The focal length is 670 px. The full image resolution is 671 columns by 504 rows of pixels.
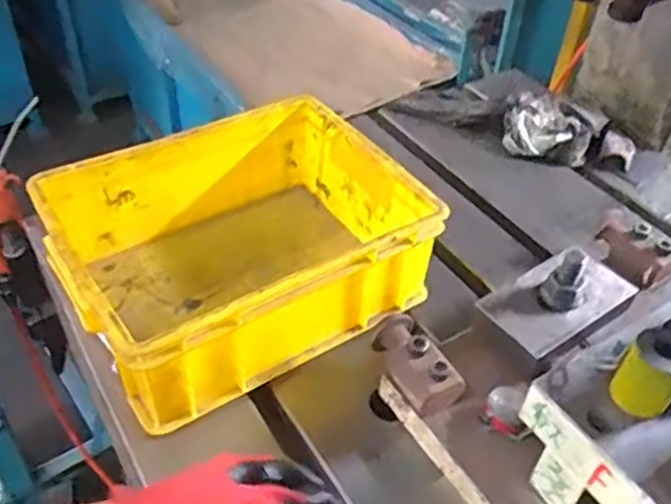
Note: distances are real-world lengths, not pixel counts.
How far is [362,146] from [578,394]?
15.18 inches

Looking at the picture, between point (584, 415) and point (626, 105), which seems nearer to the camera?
point (584, 415)

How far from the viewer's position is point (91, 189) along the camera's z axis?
0.742m

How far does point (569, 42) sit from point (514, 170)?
1.991 feet

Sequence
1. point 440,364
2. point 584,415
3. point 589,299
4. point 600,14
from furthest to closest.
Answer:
point 600,14 → point 589,299 → point 440,364 → point 584,415

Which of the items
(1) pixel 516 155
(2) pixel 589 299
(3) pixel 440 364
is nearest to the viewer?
(3) pixel 440 364

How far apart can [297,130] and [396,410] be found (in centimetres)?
39.5

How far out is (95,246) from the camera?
0.792m

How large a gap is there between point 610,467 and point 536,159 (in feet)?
2.035

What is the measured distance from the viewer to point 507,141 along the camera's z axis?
1018mm

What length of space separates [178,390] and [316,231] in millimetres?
311

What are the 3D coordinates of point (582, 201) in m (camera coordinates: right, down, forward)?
(0.349, -0.071, 0.943)

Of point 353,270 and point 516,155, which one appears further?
point 516,155

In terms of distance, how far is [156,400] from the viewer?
0.587m

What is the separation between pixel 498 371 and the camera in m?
0.617

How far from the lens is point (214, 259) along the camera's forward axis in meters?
0.787

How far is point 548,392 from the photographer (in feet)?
1.633

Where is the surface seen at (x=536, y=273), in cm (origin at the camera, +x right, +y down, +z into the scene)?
(20.8, 2.2, 68.9)

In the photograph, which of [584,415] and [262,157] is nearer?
[584,415]

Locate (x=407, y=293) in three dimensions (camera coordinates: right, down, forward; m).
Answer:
(0.080, 0.046, 0.738)

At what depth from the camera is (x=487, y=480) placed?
56.5cm

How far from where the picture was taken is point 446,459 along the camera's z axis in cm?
57.9

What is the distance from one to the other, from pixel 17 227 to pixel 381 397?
58.1 centimetres
